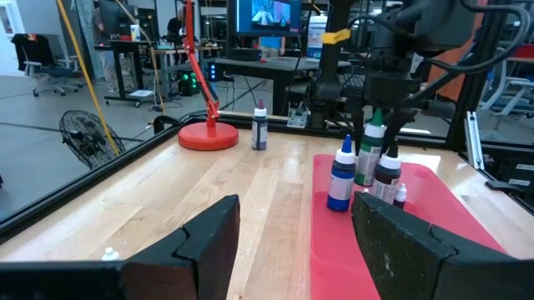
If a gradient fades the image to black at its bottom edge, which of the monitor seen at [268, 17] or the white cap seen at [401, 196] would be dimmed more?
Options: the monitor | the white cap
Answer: the white cap
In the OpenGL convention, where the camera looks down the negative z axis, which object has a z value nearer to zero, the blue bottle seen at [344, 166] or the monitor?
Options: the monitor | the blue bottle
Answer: the blue bottle
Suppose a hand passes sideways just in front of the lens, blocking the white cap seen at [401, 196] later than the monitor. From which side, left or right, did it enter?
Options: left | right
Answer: left
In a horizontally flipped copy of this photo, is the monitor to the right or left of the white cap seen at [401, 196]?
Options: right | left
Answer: right
